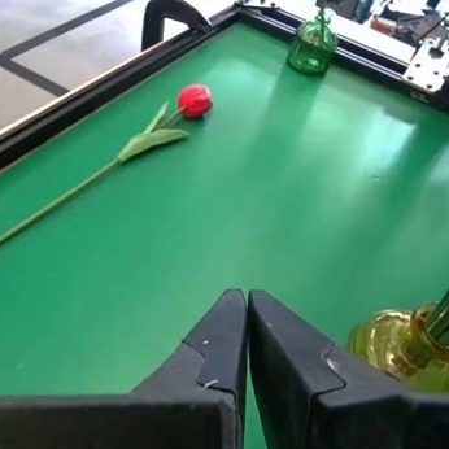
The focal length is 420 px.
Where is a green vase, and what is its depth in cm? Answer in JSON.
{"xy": [313, 46], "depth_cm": 59.2}
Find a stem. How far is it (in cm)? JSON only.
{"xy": [114, 162], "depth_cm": 42.7}
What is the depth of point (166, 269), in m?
0.362
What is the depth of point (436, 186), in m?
0.501
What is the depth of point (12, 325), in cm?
30.7
